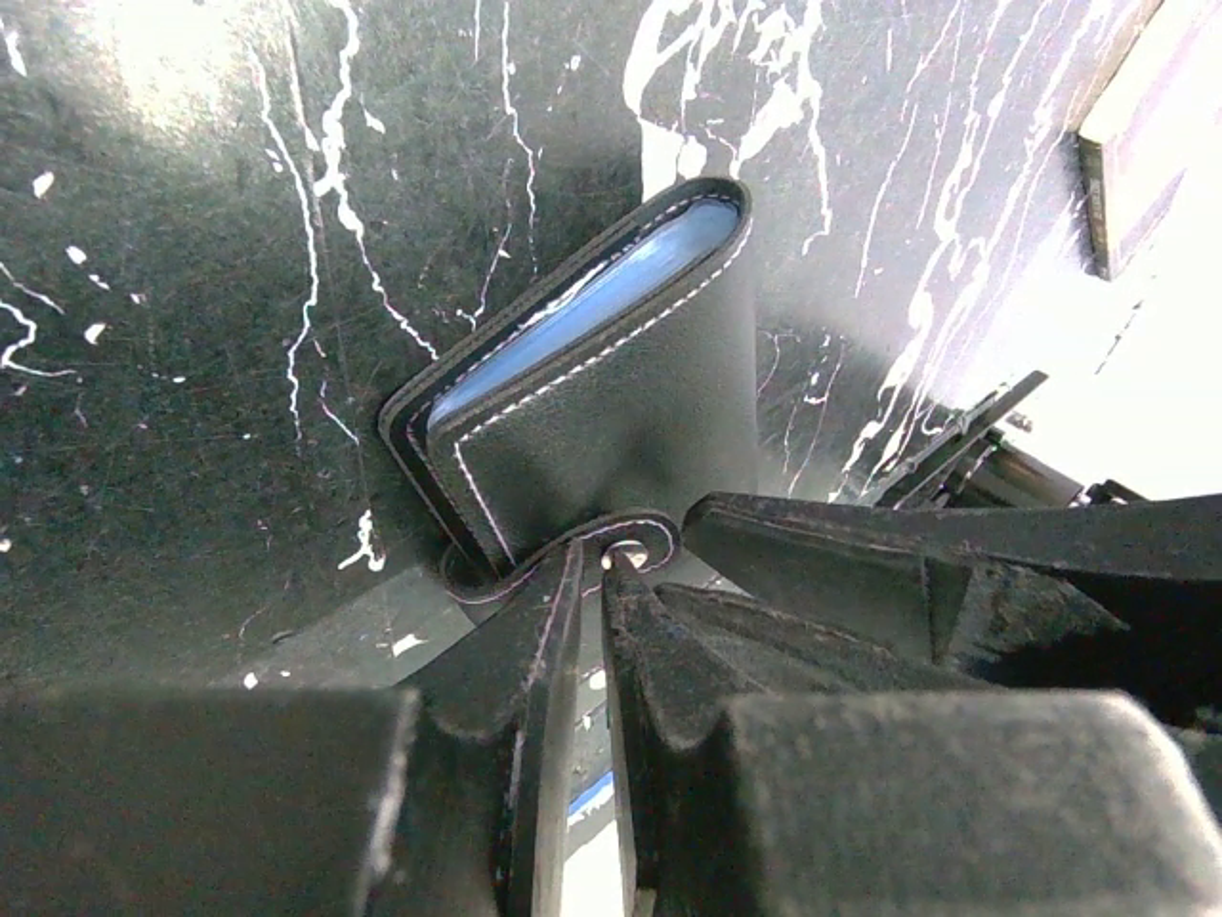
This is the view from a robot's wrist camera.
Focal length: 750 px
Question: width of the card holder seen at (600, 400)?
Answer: 68 mm

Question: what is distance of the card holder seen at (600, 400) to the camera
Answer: 127 mm

